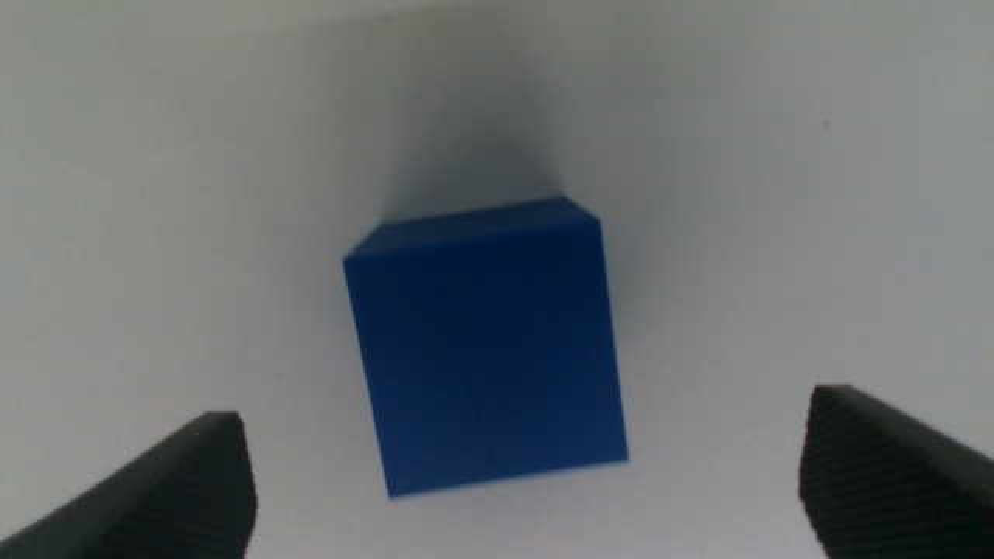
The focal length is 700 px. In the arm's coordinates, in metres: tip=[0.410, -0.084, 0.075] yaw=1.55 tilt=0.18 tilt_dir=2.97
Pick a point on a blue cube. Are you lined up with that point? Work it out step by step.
Blue cube: pixel (490, 357)
Where the gripper would land: (519, 404)
Gap right in the image ≈ -0.005 m
Gap up in the image ≈ 0.010 m
Image right, in the arm's axes = (cos(yaw), sin(yaw)) = (cos(1.55), sin(1.55)) = (0.021, 1.000)
Image up, in the arm's axes = (-sin(yaw), cos(yaw)) = (-1.000, 0.021)
Move = gap right × image right + gap up × image up = -0.005 × (0.021, 1.000) + 0.010 × (-1.000, 0.021) = (-0.010, -0.005) m
New position = tip + move = (0.410, -0.084) + (-0.010, -0.005) = (0.400, -0.089) m
Distance to move = √((-0.010)² + (-0.005)²) = 0.011 m
Lined up (within 0.02 m)? 0.011 < 0.02, so yes
